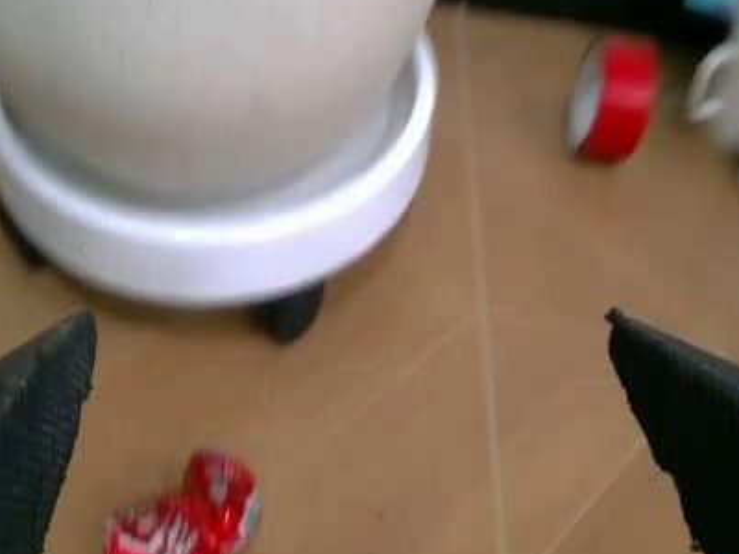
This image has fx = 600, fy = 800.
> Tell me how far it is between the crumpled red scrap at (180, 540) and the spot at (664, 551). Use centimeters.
33.8 centimeters.
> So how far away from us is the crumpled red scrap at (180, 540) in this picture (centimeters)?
35.3 centimeters.
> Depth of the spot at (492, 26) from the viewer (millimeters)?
855 millimeters.
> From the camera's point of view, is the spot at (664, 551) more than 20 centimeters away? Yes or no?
Yes.
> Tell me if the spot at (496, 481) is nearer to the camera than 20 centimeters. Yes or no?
No.
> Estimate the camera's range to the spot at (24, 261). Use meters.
0.500 meters.
